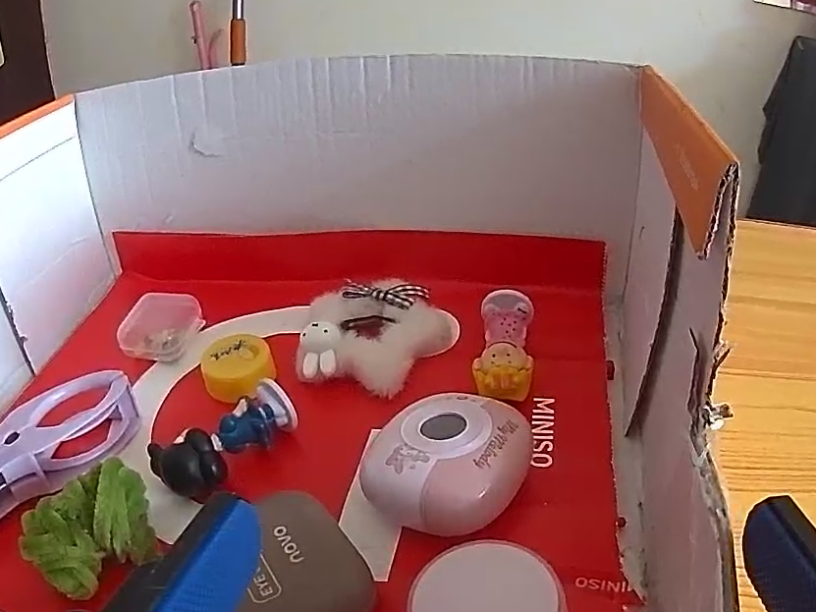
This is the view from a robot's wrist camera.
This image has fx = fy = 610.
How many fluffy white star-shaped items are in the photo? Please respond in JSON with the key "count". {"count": 1}
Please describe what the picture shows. The picture shows an open cardboard box with a red and white base holding an assortment of small items, including figurines, a fluffy white ornament and a rounded pink case, with the gripper's blue and black tips at the lower edge.
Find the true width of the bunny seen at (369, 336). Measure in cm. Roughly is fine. Around 6 cm.
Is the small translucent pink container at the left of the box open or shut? Shut
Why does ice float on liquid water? Ice floats because it is less dense than liquid water.
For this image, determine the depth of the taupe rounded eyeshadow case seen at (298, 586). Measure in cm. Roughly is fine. Around 13 cm.
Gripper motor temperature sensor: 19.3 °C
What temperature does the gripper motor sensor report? 19.3 °C
